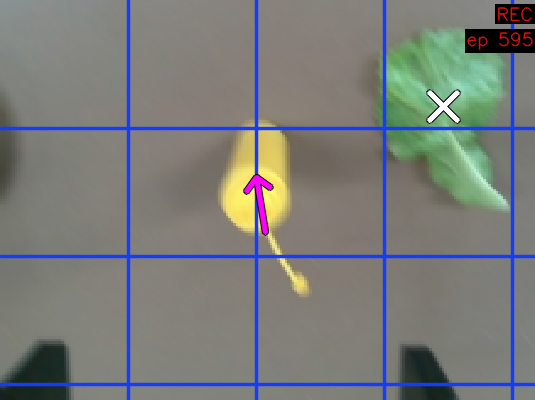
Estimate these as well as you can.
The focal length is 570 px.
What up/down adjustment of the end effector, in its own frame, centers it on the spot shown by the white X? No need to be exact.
up: 62 millimeters
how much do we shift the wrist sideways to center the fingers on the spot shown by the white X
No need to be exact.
right: 158 millimeters
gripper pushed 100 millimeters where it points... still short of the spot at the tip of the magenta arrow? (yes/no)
yes
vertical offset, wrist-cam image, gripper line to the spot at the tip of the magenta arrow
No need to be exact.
up: 16 millimeters
